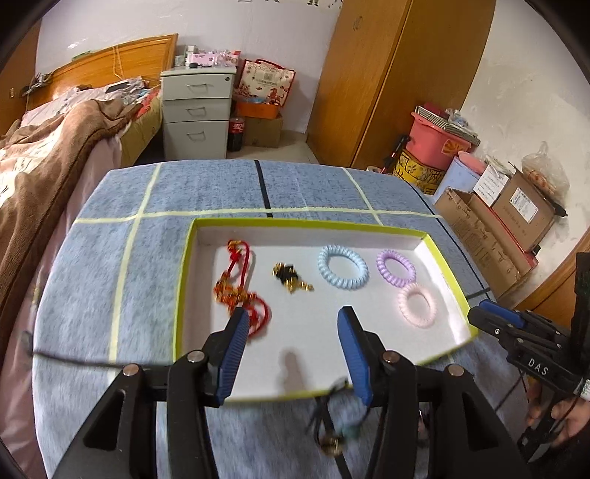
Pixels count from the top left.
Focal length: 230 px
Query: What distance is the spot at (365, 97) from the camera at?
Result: Roughly 904 millimetres.
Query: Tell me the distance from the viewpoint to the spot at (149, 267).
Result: It's roughly 181 millimetres from the lens.
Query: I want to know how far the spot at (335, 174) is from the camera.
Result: Depth: 370 millimetres.
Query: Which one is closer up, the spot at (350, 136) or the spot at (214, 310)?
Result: The spot at (214, 310) is closer to the camera.
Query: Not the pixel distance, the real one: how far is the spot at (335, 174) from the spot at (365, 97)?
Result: approx 829 millimetres
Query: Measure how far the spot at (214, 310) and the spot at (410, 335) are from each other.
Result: It comes to 184 millimetres.
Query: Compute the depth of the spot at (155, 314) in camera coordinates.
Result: Its depth is about 153 millimetres.
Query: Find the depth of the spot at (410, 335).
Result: About 191 millimetres.
